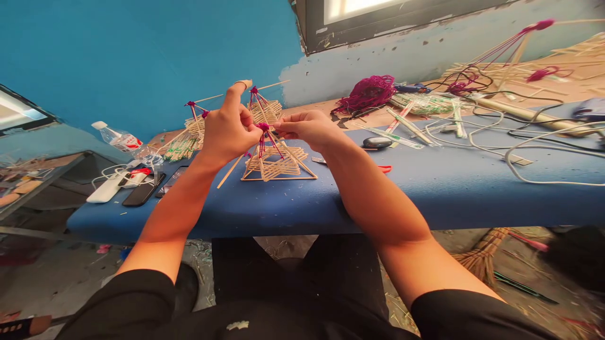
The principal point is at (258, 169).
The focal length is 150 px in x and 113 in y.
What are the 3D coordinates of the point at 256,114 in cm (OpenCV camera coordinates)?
(-0.8, -27.3, 56.4)

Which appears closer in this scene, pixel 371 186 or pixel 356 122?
pixel 371 186

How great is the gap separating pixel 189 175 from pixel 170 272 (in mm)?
203

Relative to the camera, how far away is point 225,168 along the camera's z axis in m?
0.458

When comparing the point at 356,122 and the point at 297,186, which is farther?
the point at 356,122

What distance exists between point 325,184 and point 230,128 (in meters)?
0.259

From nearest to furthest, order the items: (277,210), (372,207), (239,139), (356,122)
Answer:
(239,139) < (372,207) < (277,210) < (356,122)

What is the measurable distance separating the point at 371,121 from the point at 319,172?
33.9 cm

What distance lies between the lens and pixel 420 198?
293 millimetres

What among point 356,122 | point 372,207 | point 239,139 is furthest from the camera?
point 356,122

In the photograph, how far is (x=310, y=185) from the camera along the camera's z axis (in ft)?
1.136

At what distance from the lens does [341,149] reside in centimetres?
23.8

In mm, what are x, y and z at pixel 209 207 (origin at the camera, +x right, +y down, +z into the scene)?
(-131, 131, 404)

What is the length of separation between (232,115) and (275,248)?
1.109 meters

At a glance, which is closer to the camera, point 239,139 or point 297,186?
point 239,139

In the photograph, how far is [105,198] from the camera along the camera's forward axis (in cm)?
50.6

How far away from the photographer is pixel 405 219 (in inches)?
9.30

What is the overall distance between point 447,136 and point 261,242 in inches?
44.43

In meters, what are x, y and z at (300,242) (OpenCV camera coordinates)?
(0.269, 0.621, 0.986)

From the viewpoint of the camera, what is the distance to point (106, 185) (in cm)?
53.9

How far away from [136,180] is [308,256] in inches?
27.19

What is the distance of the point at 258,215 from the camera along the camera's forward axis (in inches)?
13.69

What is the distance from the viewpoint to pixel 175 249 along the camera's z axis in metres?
0.269
